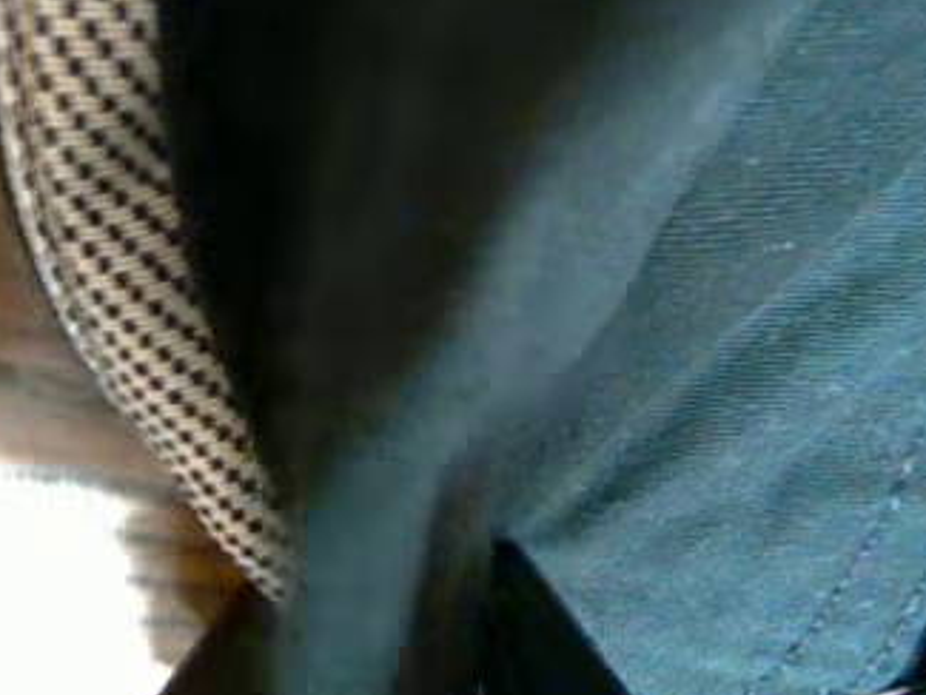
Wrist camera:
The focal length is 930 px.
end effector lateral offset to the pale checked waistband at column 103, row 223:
left: 0.9 in
